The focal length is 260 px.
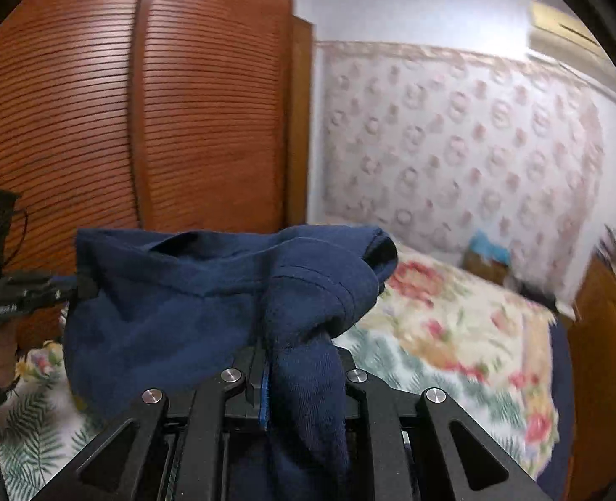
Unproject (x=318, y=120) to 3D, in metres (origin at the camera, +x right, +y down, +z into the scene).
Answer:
(0.099, -1.104, 2.008)

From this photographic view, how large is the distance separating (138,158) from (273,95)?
2.225 ft

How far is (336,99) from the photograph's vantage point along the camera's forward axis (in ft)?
6.090

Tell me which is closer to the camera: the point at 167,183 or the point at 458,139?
the point at 167,183

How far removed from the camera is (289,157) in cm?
124.4

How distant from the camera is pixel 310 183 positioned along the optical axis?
2296mm

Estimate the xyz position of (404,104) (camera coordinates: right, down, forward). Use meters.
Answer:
(0.709, -1.051, 1.563)

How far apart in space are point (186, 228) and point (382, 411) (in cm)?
99.5

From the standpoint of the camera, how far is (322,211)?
7.642ft

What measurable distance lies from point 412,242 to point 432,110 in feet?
3.306

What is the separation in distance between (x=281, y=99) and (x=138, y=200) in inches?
30.80

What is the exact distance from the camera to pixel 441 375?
0.584 m

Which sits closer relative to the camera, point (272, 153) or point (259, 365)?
point (259, 365)

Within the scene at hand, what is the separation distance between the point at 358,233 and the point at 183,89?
913 mm

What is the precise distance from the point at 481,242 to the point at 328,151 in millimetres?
1402

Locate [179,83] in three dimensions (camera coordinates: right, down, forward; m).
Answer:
(-0.428, -0.581, 0.678)

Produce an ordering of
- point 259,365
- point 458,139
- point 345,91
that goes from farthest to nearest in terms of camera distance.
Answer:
point 345,91, point 458,139, point 259,365

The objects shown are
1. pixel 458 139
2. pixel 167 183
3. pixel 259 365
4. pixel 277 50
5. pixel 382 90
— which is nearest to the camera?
pixel 259 365

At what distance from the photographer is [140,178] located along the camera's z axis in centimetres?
70.1

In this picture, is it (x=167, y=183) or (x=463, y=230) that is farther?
(x=463, y=230)

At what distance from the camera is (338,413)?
0.217ft

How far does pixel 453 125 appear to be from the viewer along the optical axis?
4.666ft

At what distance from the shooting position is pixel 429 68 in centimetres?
134.0
